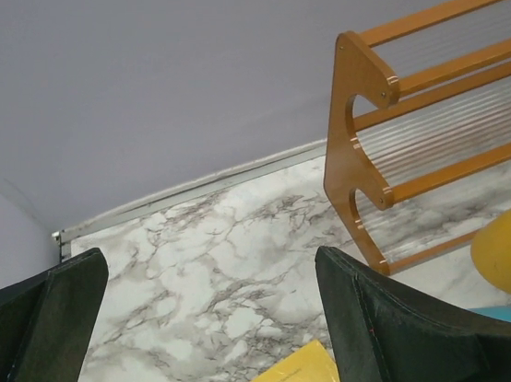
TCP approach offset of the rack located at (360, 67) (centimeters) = 27.2
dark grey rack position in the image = No dark grey rack in this image
